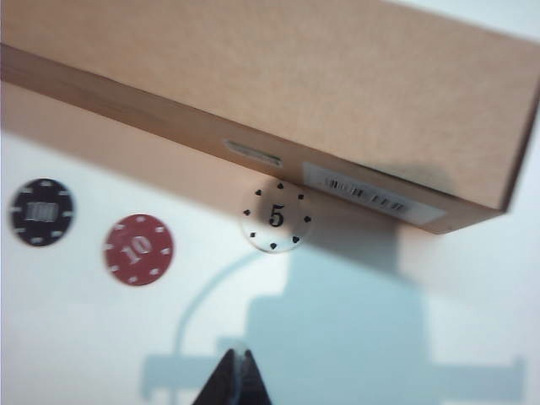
Query: rectangular box visible?
Result: yes
Query: What is the depth gap between the gripper fingertips and the white chip at (276, 218), along the approach direction only in millimetres? A rough figure will do.
Result: around 106 mm
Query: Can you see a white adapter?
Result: no
